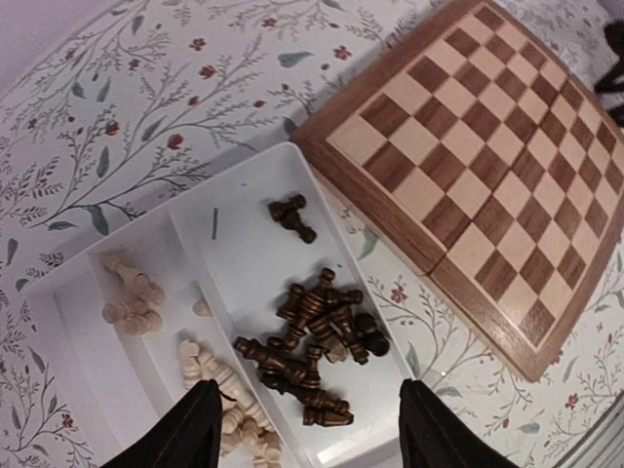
The Euclidean distance from the gripper fingertips to the white two-compartment tray seen at 232,257 is 0.171 m.
For the tool tip to get to the board seen at 471,150, move it 0.128 m right, 0.041 m up and 0.181 m forward.
